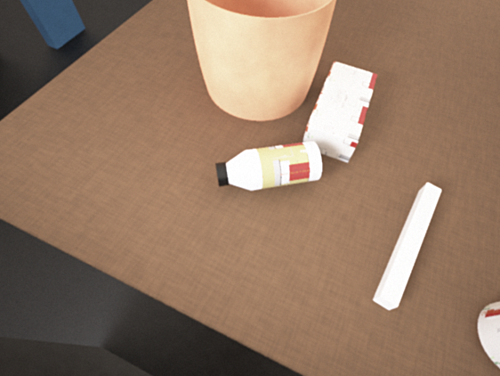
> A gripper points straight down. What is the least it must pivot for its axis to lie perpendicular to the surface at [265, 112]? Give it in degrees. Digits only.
83
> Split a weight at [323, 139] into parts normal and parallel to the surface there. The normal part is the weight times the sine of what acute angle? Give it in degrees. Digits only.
0
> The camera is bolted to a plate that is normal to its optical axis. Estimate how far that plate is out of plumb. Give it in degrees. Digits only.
61
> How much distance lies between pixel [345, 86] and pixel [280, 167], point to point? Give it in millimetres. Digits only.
178
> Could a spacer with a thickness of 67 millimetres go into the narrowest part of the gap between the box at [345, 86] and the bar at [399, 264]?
yes
